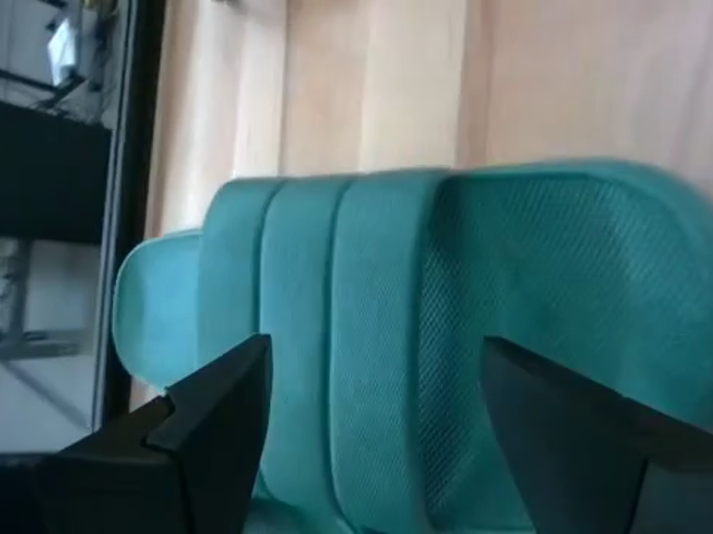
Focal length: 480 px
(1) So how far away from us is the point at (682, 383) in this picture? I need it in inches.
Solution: About 4 inches.
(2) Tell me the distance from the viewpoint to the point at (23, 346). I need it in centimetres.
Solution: About 244 centimetres.
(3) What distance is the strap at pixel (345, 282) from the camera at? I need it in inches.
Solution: About 5 inches.
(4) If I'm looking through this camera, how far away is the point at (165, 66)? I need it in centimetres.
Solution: About 31 centimetres.
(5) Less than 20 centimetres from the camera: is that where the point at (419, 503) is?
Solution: Yes.
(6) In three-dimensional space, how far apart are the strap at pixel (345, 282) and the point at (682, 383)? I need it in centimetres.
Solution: About 7 centimetres.
